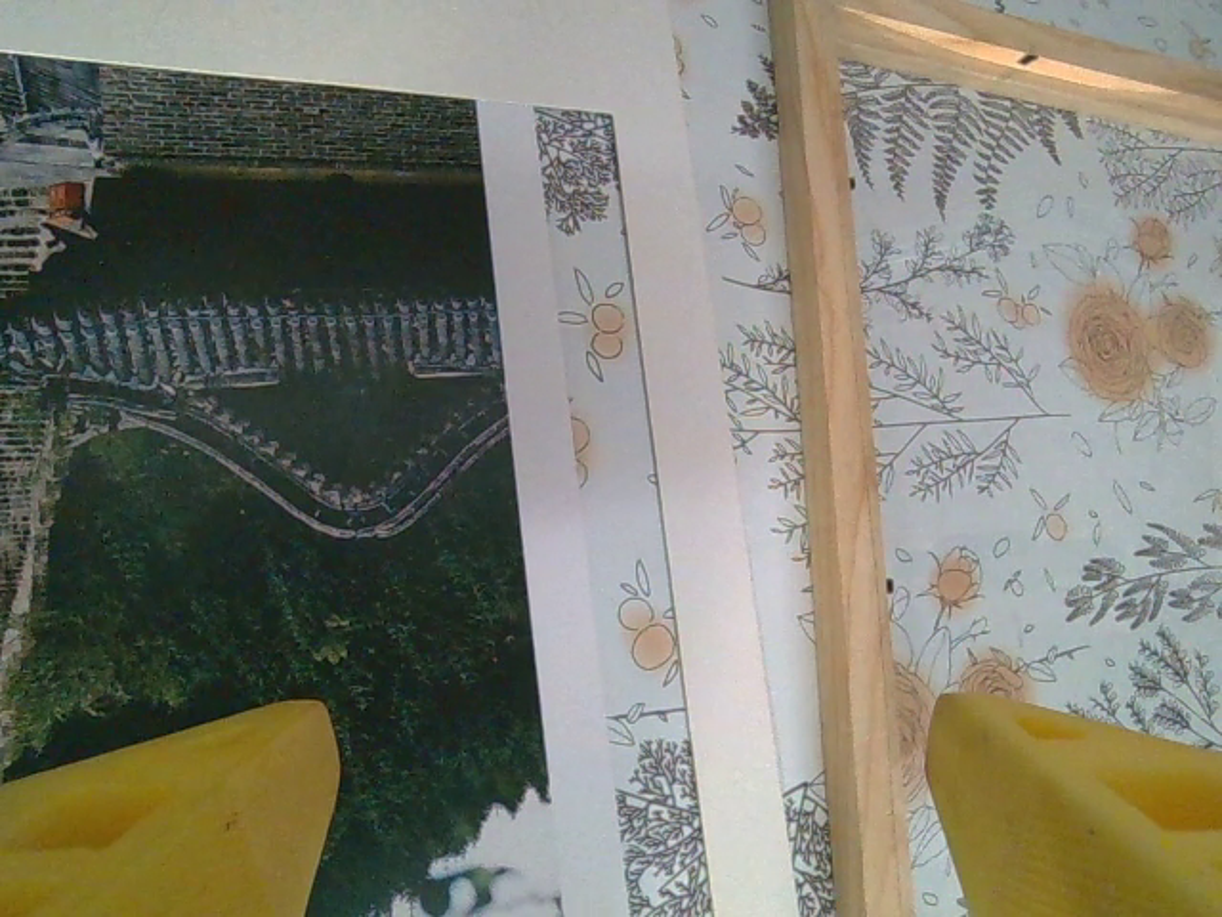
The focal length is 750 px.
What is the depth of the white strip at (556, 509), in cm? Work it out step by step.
Real span: about 1.6 cm
Edge pixels: (521, 513), (580, 507)
Span in pixels = sqrt((580 - 521)^2 + (513 - 507)^2) = 59 px
Depth = focal length * real span / span in pixels = 750 * 1.6 / 59 = 20.3 cm
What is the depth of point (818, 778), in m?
0.208
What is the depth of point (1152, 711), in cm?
25.1
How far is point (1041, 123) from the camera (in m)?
0.284
